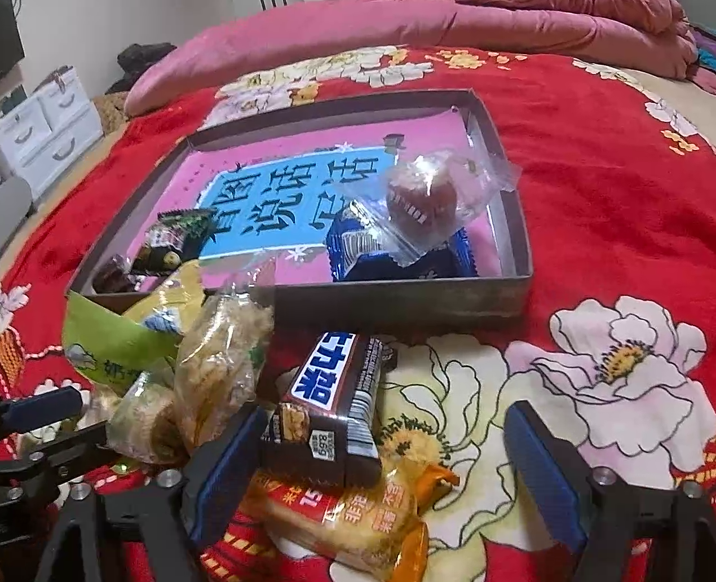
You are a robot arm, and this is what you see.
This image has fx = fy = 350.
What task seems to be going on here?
Sorting snacks into a box
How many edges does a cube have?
Twelve
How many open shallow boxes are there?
One
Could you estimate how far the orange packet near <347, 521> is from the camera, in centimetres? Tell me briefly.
Approximately 8.7 centimeters.
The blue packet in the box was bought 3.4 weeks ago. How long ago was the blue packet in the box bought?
3.4 weeks ago
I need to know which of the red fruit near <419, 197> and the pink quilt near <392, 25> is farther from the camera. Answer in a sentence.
The pink quilt is deeper.
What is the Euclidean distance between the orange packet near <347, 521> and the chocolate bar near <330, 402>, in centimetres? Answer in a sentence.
The distance is about 3.7 centimeters.
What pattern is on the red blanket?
It has a pattern of large pale flowers with yellow centers.
